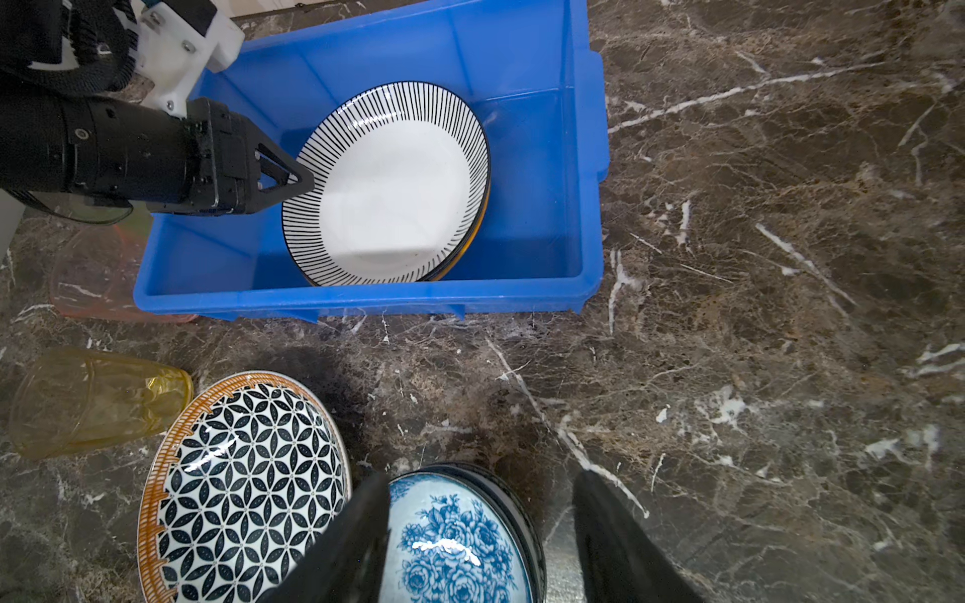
### Should a rope on the geometric plate at (245,470) be pulled rightwards to centre it in the frame?
(A) no
(B) yes
B

### If you read the photo like a line of English text, does the pink cup at (99,282) come after or before the middle?
(A) after
(B) before
B

### Which side of the yellow cup at (94,402) do I put my fingers on to slide it closer to the gripper, left or right, in the camera view?
(A) right
(B) left
B

